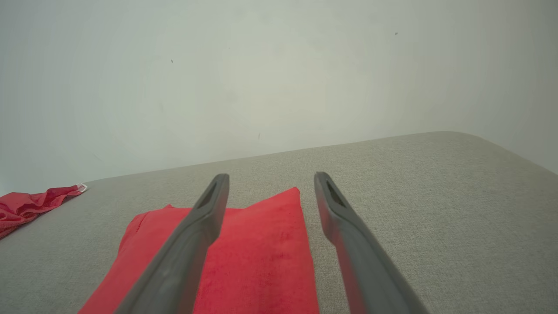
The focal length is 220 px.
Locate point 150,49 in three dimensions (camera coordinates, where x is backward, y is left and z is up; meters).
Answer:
(-0.555, 0.347, 0.333)

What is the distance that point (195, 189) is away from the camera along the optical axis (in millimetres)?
377

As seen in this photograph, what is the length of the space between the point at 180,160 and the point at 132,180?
0.219m

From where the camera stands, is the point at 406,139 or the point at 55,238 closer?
the point at 55,238

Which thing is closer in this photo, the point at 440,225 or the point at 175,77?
the point at 440,225

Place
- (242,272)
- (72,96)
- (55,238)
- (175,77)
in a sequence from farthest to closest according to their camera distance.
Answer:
(72,96) > (175,77) > (55,238) > (242,272)

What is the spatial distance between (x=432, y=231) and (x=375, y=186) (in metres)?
0.094

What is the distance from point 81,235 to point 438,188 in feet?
1.707

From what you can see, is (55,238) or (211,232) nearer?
(211,232)

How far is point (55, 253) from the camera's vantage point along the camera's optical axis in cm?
29.2

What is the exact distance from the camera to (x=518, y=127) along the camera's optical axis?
54.6cm

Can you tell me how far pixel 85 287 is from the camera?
23.5 cm

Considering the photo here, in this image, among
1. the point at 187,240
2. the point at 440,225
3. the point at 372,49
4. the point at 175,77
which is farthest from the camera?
the point at 175,77

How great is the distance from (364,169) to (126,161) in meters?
0.764

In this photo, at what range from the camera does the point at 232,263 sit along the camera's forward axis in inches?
7.25

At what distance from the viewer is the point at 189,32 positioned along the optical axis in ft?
1.736

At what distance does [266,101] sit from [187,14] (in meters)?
0.281

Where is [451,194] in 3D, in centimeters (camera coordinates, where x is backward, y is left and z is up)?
(-25.9, -21.3, -2.6)

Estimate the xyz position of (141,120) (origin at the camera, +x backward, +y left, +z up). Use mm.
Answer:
(-645, 425, 165)

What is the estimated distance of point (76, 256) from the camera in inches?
10.95

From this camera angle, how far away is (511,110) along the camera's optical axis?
20.91 inches

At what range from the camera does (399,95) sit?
54.8cm

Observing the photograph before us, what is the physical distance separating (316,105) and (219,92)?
0.885 feet
